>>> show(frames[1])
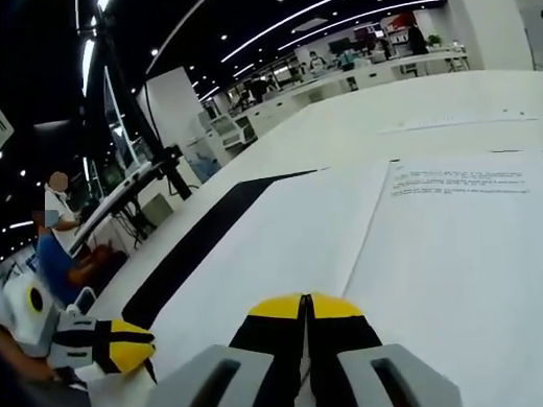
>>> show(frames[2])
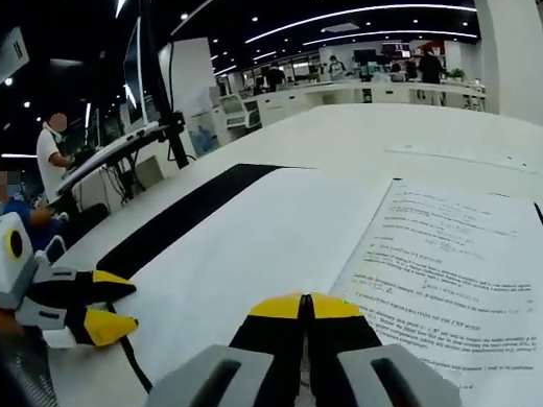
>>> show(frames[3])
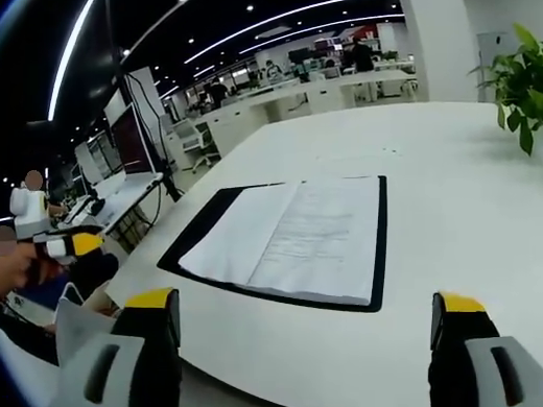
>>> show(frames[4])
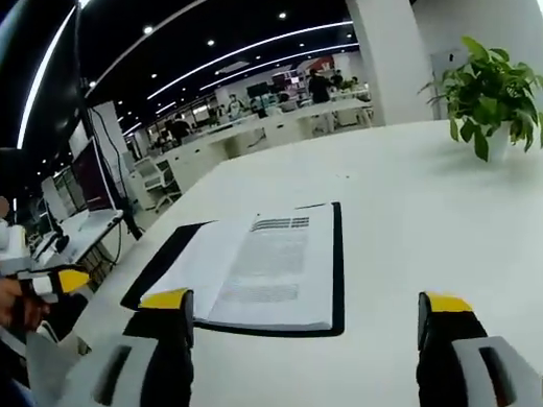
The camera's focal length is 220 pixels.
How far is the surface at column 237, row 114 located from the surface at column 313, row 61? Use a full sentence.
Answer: The distance separating the surface at column 237, row 114 and the surface at column 313, row 61 is roughly 275 cm.
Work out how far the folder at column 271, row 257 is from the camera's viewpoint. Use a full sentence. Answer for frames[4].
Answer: The distance from the camera to the folder at column 271, row 257 is 38 cm.
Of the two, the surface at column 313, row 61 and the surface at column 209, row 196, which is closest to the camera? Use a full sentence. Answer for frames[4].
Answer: Between the surface at column 313, row 61 and the surface at column 209, row 196, the lens is nearest to the surface at column 209, row 196.
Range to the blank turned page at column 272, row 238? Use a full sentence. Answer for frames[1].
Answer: The blank turned page at column 272, row 238 sits 21 cm from the camera.
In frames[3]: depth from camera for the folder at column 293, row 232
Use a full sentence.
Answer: Relative to the camera, the folder at column 293, row 232 sits at a depth of 39 cm.
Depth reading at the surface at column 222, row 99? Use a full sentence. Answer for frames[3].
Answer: In camera coordinates, the surface at column 222, row 99 has a depth of 453 cm.
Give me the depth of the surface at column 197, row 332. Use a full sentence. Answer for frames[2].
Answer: Seen from the camera, the surface at column 197, row 332 lies at a depth of 13 cm.
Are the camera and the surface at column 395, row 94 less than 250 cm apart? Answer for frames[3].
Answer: No
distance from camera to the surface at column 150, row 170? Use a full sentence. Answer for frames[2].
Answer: From the lens, the surface at column 150, row 170 is about 168 cm away.
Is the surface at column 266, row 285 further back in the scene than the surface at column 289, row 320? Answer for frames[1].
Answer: Yes
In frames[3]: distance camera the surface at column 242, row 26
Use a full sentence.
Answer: The surface at column 242, row 26 has a depth from the camera of 404 cm.
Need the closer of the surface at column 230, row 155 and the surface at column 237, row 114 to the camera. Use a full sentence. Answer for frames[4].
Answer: Comparing the surface at column 230, row 155 and the surface at column 237, row 114, the smaller distance from the camera belongs to the surface at column 230, row 155.
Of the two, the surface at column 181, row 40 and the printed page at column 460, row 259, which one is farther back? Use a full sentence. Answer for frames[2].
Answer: Seen from the camera, of the surface at column 181, row 40 and the printed page at column 460, row 259 the further one is the surface at column 181, row 40.
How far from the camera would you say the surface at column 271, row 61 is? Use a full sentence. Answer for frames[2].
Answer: The distance between the camera and the surface at column 271, row 61 comes out to 515 cm.
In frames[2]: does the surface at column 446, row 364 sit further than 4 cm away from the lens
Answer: Yes
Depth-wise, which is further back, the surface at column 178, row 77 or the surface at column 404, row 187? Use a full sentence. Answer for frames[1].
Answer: In terms of distance to the camera, between the surface at column 178, row 77 and the surface at column 404, row 187 the larger belongs to the surface at column 178, row 77.
